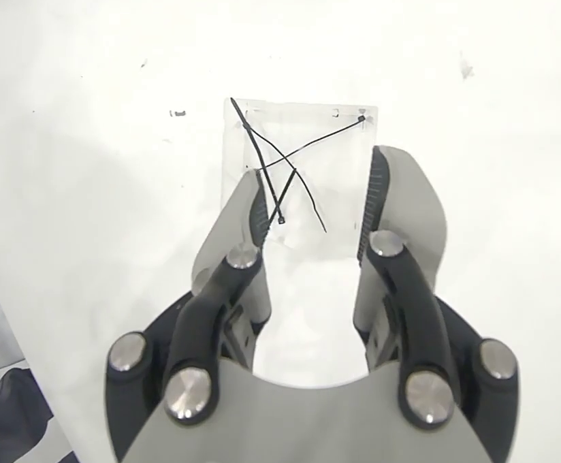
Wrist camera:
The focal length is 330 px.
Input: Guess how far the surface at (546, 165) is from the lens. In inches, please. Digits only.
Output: 8.2
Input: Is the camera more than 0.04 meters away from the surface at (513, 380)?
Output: yes
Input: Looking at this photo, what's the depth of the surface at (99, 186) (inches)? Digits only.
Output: 9.8
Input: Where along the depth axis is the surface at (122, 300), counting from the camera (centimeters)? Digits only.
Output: 27.1
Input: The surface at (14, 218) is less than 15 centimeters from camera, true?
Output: no
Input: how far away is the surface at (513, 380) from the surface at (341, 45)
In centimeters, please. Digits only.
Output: 20.8
